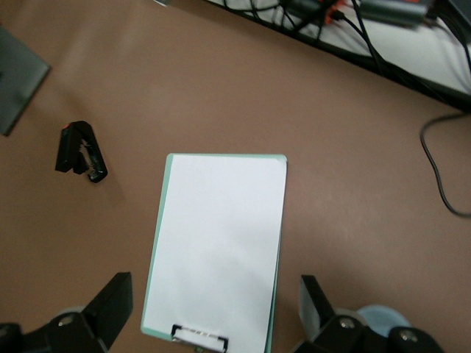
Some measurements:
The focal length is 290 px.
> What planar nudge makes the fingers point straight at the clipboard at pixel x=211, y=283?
2.7 cm left, 13.7 cm down.
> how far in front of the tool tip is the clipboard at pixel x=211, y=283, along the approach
About 26.6 cm.
